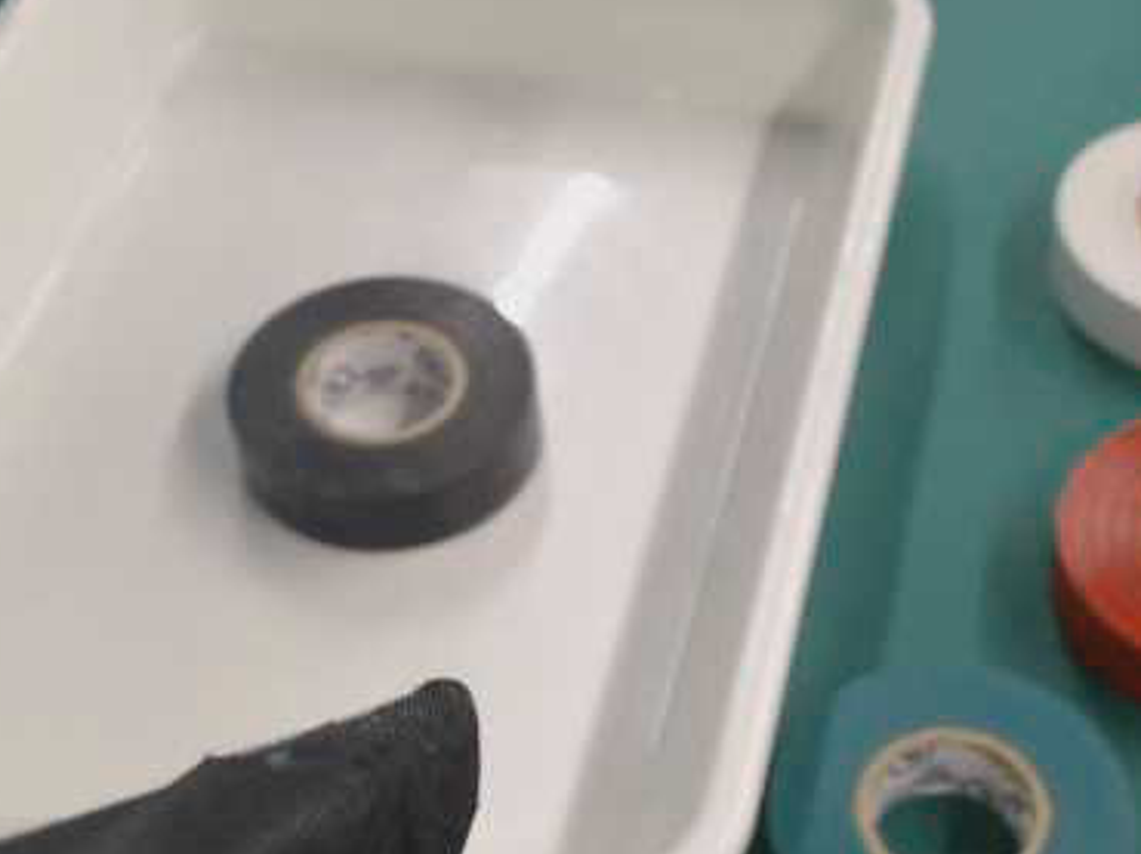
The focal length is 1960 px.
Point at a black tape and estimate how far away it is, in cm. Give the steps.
Position in the image: (383, 402)
Edges: (238, 442), (534, 383)
Size in pixels = √((534 - 238)² + (442 - 383)²) = 302 px
Physical size ≈ 6.4 cm
Distance = focal length × physical size / size in pixels = 1960 × 6.4 / 302 = 41.5 cm
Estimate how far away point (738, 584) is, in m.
0.391
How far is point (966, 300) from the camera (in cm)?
47.9
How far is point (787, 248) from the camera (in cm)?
48.8
